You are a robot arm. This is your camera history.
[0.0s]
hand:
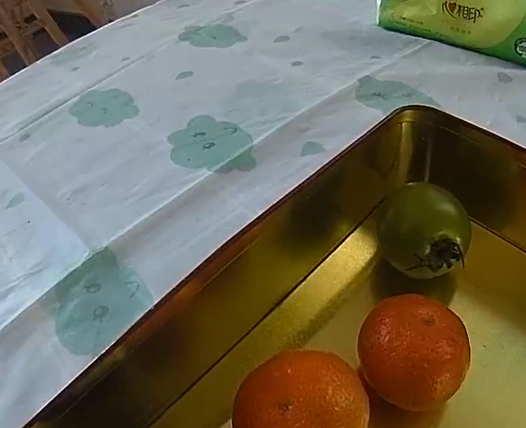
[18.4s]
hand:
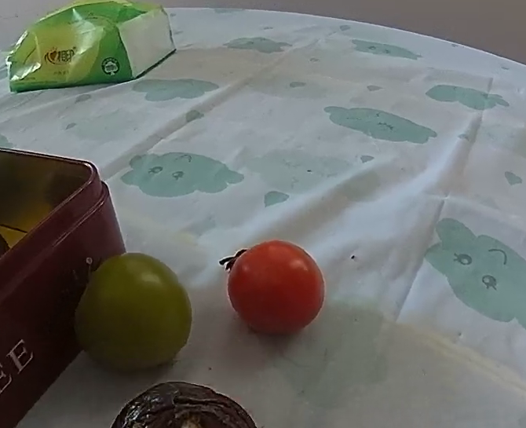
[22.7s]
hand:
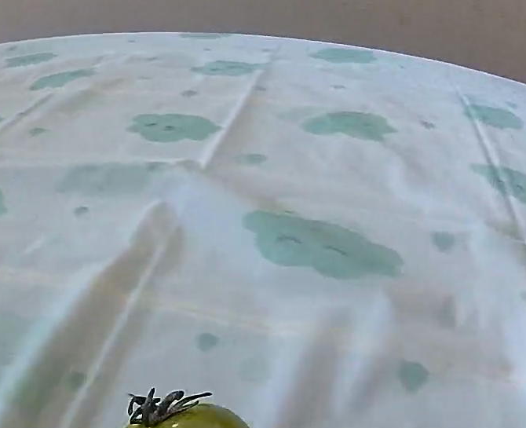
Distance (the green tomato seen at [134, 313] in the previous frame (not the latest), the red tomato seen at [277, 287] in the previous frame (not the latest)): 45 mm.
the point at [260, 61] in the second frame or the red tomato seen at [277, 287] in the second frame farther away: The point at [260, 61] in the second frame.
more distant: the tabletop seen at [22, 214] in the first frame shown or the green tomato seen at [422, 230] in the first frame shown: The tabletop.
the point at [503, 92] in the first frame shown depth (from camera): 292 mm.
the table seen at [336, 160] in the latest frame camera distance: 290 mm.
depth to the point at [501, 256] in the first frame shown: 192 mm.
